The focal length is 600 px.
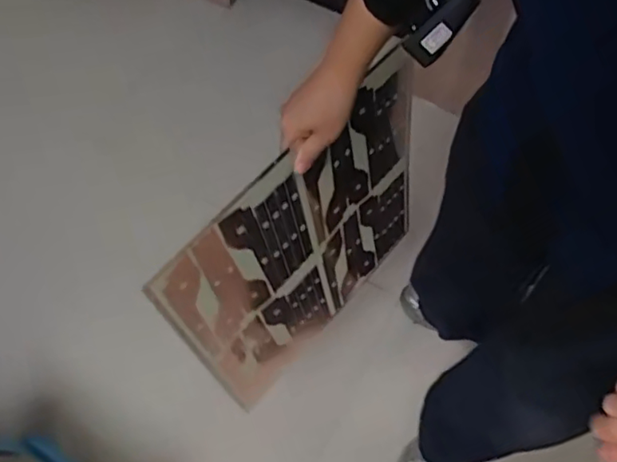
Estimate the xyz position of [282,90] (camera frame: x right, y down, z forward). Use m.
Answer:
(-0.092, -0.491, 2.093)

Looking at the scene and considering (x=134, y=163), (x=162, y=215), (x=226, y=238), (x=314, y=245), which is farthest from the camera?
(x=162, y=215)

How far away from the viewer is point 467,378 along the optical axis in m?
0.998

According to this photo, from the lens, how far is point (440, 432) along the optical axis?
1.069 m

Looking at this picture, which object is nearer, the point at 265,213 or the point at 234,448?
the point at 265,213

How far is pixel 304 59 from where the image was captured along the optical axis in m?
2.010

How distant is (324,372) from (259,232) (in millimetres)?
674

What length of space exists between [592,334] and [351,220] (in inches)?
13.88

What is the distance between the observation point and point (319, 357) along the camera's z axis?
1.248m

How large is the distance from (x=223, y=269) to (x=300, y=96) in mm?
199

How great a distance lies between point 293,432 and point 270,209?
73.0cm

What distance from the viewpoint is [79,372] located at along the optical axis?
115.8 cm

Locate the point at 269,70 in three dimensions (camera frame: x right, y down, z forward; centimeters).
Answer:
(-13.3, -54.3, 202.8)

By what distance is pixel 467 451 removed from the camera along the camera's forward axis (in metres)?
1.066

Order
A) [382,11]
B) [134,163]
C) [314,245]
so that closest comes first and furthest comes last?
[382,11]
[314,245]
[134,163]

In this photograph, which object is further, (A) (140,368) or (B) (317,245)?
(A) (140,368)

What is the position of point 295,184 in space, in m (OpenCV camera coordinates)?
(-0.014, -0.051, 0.660)

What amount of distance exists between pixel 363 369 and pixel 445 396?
10.29 inches

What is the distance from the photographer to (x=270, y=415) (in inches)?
47.90

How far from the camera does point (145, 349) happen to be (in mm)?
1139

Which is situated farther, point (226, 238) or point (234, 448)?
point (234, 448)

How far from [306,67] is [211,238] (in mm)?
1549

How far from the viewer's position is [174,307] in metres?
0.607
